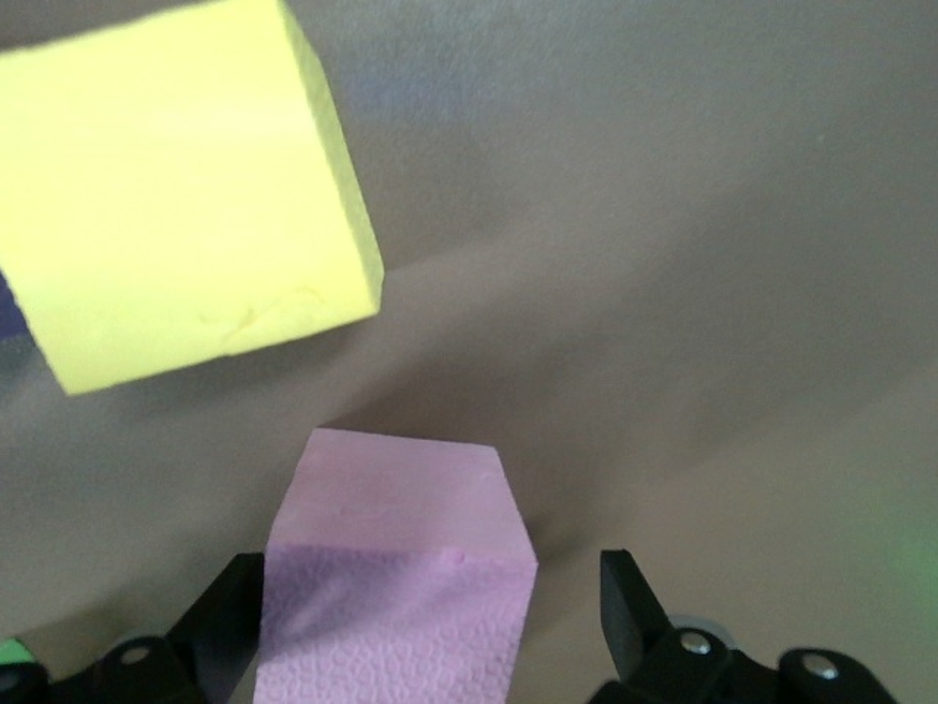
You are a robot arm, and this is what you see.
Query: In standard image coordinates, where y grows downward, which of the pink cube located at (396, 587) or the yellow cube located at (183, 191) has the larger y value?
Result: the pink cube
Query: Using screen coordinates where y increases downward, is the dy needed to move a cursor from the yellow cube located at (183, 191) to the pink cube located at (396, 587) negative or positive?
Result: positive
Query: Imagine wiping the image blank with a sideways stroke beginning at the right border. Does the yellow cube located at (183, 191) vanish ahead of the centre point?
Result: no
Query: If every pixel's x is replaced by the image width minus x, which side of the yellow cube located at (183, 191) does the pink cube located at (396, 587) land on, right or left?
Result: left
